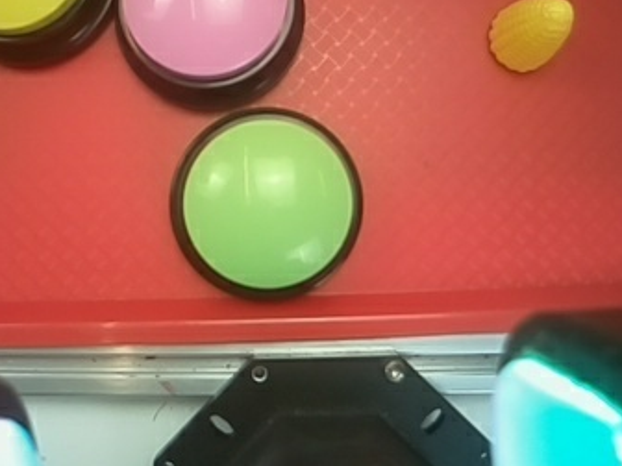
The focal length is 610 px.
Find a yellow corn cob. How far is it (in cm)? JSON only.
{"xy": [532, 28], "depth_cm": 28.9}
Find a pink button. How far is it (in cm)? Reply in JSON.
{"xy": [206, 4], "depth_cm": 28.0}
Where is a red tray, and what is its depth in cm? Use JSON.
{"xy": [565, 185], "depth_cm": 30.7}
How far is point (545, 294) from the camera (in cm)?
29.9
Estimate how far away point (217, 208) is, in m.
0.274
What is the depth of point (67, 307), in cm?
30.2
